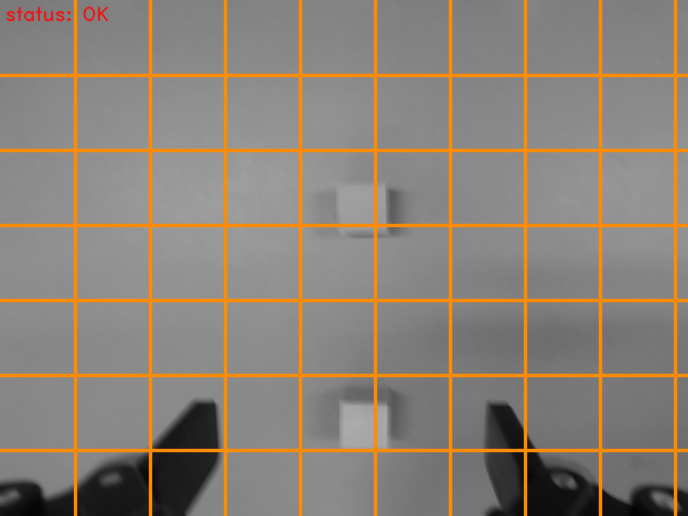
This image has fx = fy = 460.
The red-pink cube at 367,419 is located 44.1 cm from the end effector's fingertips.
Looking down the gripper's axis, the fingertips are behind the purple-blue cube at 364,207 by 40.5 cm.
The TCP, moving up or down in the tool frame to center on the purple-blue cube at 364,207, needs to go 8.7 cm up.
